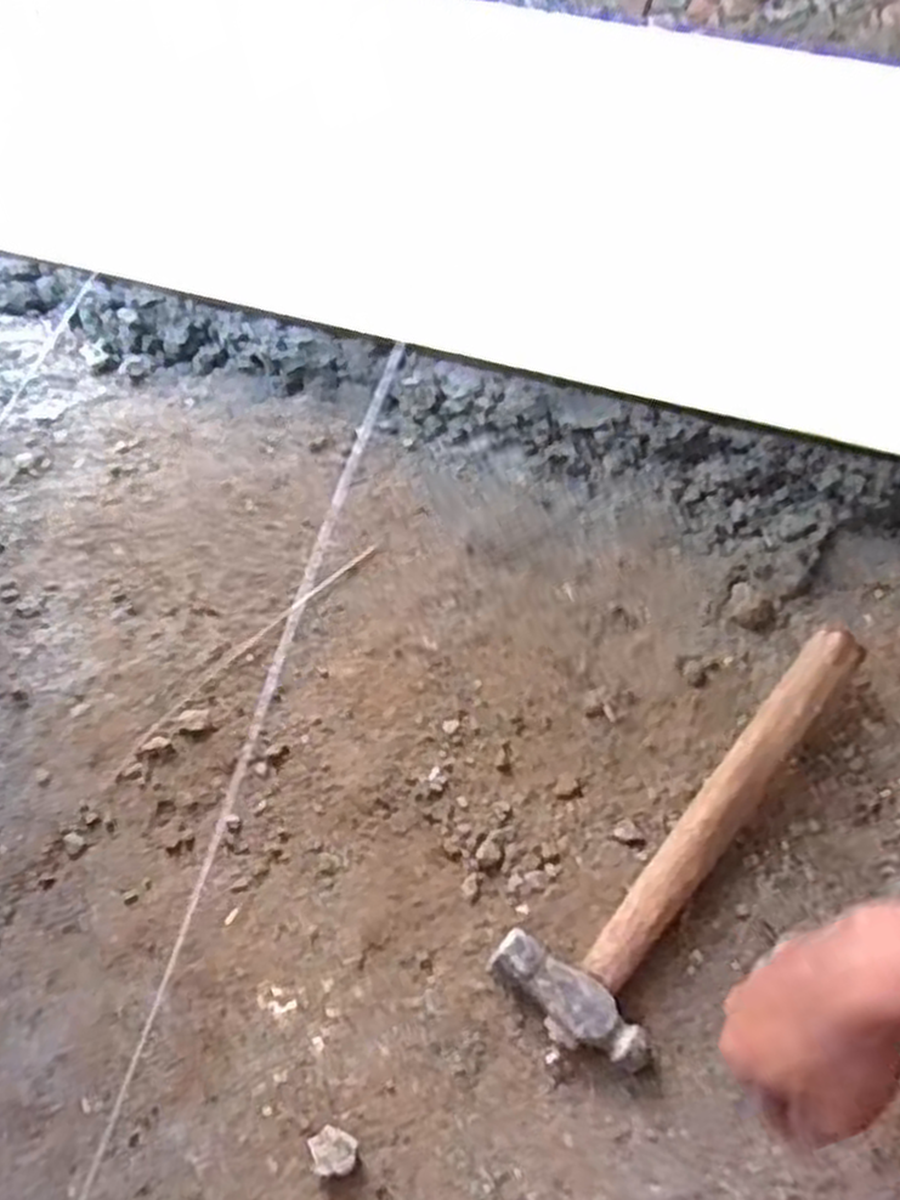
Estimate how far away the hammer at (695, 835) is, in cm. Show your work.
Edge pixels: (841, 628), (611, 1062)
True size across the line of sight ≈ 31.9 cm
Apparent size = √((841 − 611)² + (1062 − 628)²) = 491 px
Focal length ≈ 950 px
Distance from the camera = focal length × true size ÷ apparent size = 950 × 31.9 ÷ 491 = 61.7 cm
